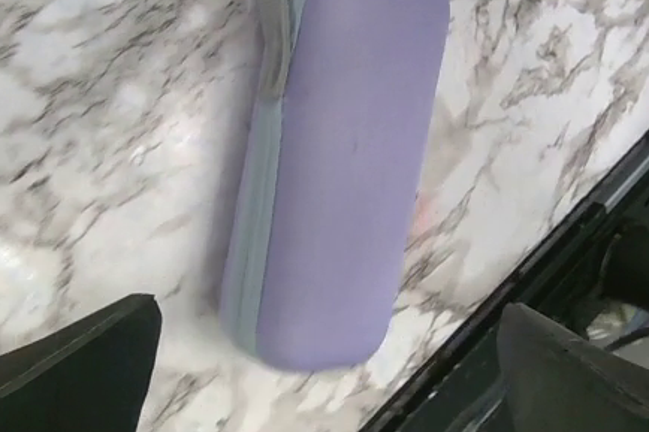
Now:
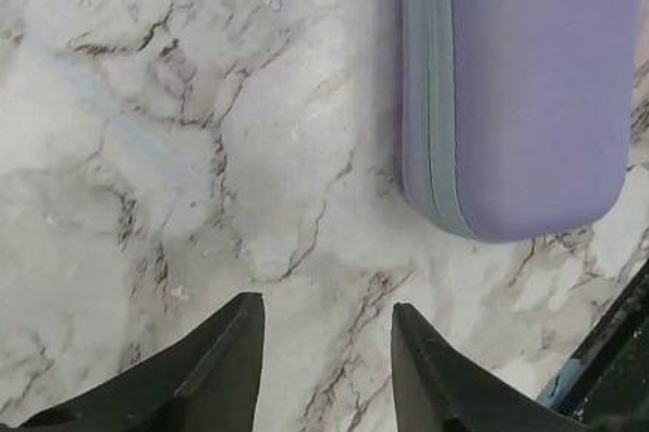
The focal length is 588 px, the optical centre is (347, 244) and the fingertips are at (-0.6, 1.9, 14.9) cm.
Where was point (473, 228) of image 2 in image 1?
[267, 357]
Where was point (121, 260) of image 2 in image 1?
out of view
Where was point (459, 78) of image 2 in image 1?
[273, 247]
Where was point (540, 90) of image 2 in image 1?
[331, 264]
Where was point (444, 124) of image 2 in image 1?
[257, 278]
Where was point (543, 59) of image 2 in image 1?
[336, 242]
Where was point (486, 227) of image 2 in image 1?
[277, 358]
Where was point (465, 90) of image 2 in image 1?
[276, 257]
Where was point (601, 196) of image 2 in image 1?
[368, 341]
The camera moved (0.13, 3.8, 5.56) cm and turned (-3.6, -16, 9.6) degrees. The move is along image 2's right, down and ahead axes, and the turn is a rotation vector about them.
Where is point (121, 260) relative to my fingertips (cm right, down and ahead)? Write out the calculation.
Match in image 1: out of view, so can't triangulate
Estimated depth ≈ 18.9 cm
Right of the camera = (x − centre x) × depth / focal length = (121 − 347) × 18.9 / 588 = -7.3 cm
Down from the camera = (y − centre y) × depth / focal length = (260 − 244) × 18.9 / 588 = 0.5 cm
Offset = (right, down, depth) − fingertips = (-7.3, 0.5, 18.9) − (-0.6, 1.9, 14.9) = (-6.7, -1.4, 4.0) cm
Between the fingers? no
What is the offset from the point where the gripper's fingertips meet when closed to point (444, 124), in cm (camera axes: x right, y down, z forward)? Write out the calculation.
Match in image 1: (257, 278)
Lens distortion: small
Corrected for the turn = (257, 278) rotated by (3.6, 16, -9.6) degrees = (425, 242)
Shift in y = 242 − 124 = 118 px
Pixels from centre = 242 − 244 = -2 px
Depth = (focal length × move down − pixels from centre × move ahead) / shift = (588 × 3.8 − (-2) × 5.56) / 118 = (2234.4 − (-11.12)) / 118 = 2245.52 / 118 = 19.0 cm
Right of the camera = (x − centre x) × depth / focal length = (444 − 347) × 19.0 / 588 = 3.1 cm
Down from the camera = (y − centre y) × depth / focal length = (124 − 244) × 19.0 / 588 = -3.9 cm
Offset = (right, down, depth) − fingertips = (3.1, -3.9, 19.0) − (-0.6, 1.9, 14.9) = (3.7, -5.8, 4.1) cm
Between the fingers? no
